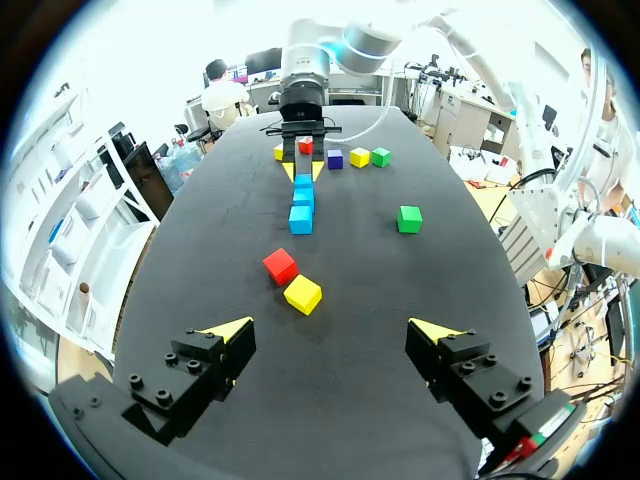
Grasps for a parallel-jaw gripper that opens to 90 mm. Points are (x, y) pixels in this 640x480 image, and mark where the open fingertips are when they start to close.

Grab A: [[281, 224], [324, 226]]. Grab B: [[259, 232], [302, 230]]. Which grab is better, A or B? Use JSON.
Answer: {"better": "A", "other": "finger_hits_object"}

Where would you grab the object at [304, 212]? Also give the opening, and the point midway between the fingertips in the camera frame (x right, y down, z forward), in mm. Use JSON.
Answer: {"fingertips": [[286, 225], [319, 223]], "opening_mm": 52, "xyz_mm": [-42, -31, 322]}

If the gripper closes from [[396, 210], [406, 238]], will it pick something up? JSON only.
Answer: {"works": true}

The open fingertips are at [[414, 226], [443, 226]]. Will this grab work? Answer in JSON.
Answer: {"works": false, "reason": "finger_hits_object"}

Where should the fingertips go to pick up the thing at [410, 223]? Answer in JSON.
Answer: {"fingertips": [[391, 223], [423, 224]]}

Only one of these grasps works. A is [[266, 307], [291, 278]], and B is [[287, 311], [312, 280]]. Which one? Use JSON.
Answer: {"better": "B", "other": "misses"}

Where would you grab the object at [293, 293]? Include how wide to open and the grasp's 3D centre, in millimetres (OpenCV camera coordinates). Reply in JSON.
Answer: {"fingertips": [[294, 317], [318, 282]], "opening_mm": 55, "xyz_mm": [-28, 67, 248]}

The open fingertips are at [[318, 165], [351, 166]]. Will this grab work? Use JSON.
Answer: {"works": true}

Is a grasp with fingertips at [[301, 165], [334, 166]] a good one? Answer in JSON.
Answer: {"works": false, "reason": "finger_hits_object"}

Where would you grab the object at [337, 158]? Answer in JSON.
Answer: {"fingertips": [[323, 163], [347, 163]]}

